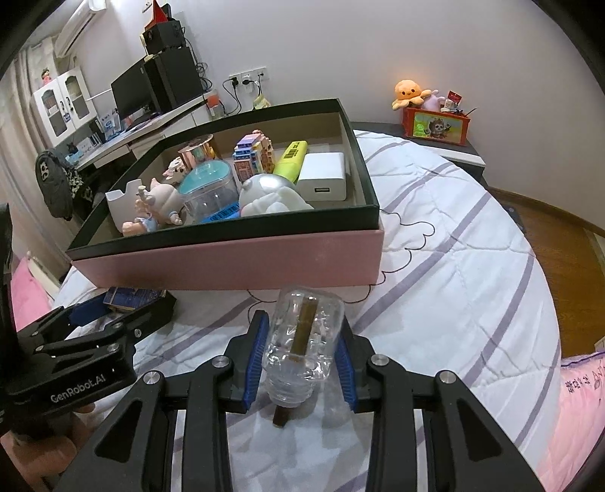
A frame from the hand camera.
Operator: The white power bank at (323, 176) — depth? Roughly is fine.
Robot: 0.18 m.
Operator: Straight-line distance, the pink box at (227, 260) to the orange crate at (436, 122)? Roughly is fine.
Robot: 1.16 m.
Operator: Compute the depth of the pink box at (227, 260) in camera coordinates. Roughly is fine.
Robot: 0.13 m.
Operator: For this image, determine the depth of the orange crate at (436, 122). Roughly is fine.
Robot: 0.81 m.
Operator: Compare the depth of the spot at pixel (428, 104) and the spot at pixel (458, 273); which is closer to the camera?
Robot: The spot at pixel (458, 273).
Operator: Give me the depth of the spot at pixel (210, 386). Roughly is fine.
Robot: 0.06 m.
